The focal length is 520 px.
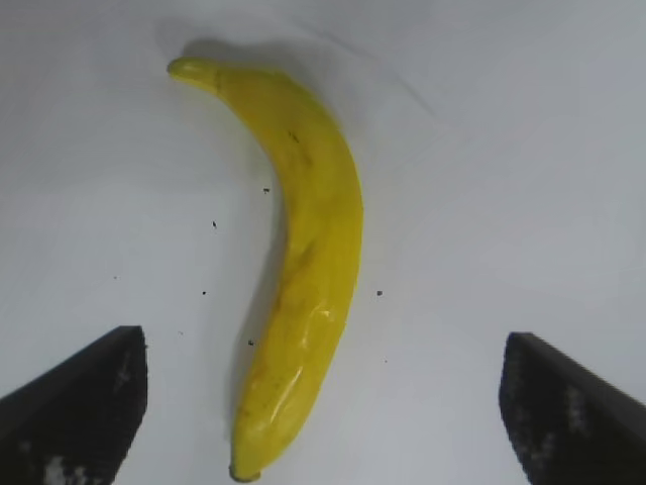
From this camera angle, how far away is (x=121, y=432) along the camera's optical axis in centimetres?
10.8

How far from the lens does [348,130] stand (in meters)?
0.267

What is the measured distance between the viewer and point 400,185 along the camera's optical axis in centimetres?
27.0

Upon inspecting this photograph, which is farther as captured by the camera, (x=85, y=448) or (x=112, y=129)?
(x=112, y=129)

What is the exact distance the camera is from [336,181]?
237 millimetres

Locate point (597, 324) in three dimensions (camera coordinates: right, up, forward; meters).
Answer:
(0.147, -0.051, 0.284)

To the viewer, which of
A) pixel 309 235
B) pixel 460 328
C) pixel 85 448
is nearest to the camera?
pixel 85 448

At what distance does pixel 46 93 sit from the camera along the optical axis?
0.812ft

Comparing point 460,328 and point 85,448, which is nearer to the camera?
point 85,448

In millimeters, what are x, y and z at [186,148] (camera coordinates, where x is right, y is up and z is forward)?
(-69, 41, 256)

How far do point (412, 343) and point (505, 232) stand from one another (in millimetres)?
77

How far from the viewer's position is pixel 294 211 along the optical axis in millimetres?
233

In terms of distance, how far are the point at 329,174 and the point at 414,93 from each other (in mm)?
74

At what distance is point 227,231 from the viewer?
25.7 centimetres

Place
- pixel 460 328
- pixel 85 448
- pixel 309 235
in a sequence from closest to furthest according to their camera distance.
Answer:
pixel 85 448 → pixel 309 235 → pixel 460 328

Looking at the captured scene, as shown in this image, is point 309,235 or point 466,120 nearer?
point 309,235

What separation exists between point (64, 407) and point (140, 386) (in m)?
0.033

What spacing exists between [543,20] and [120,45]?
22.2 centimetres

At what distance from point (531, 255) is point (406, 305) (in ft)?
0.243

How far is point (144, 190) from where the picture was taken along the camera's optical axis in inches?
9.93

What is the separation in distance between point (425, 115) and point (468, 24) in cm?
5.5

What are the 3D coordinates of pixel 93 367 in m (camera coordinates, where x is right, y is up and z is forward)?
(-0.043, -0.025, 0.095)

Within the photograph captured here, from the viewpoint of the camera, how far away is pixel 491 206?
10.91 inches
